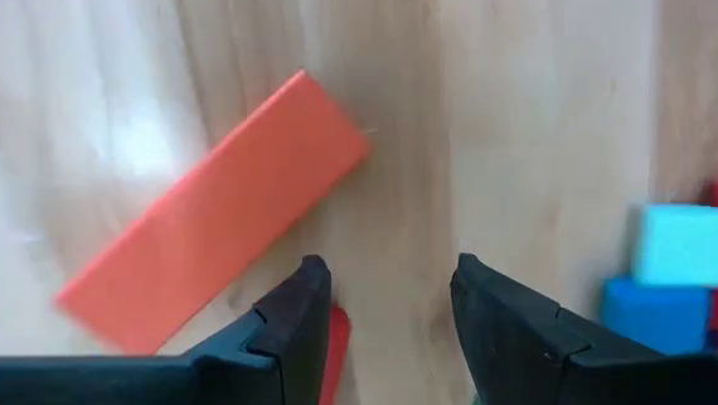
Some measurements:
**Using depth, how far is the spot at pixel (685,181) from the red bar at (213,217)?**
They're about 18.5 centimetres apart.

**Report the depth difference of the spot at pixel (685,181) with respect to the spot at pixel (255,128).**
6.4 centimetres behind.

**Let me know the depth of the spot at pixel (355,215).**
Roughly 13.5 centimetres from the viewpoint.

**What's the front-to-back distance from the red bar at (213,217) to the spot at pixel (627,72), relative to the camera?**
Close to 4.6 centimetres.

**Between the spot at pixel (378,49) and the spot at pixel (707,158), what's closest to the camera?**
Closer: the spot at pixel (378,49)

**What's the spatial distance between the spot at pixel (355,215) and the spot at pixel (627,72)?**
Close to 11.5 centimetres.

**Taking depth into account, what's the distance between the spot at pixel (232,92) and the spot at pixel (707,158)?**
roughly 18.9 centimetres

